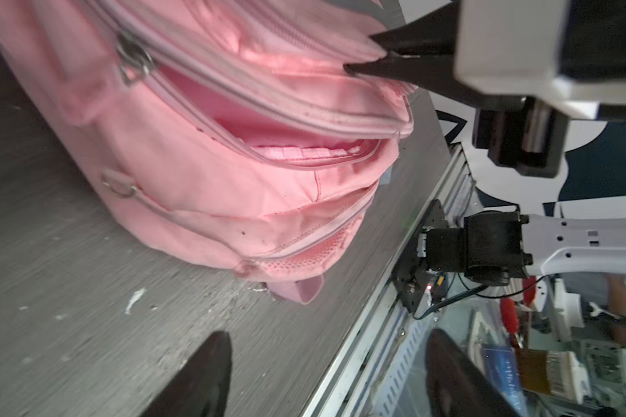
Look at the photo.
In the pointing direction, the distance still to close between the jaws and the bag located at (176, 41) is 53 mm.
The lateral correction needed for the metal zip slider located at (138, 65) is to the left.
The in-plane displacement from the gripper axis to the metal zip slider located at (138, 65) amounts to 64 mm to the left and 74 mm up.
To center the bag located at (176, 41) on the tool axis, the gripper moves 50 mm to the left and 81 mm up.
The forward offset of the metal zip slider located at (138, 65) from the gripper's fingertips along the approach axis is 50 mm.
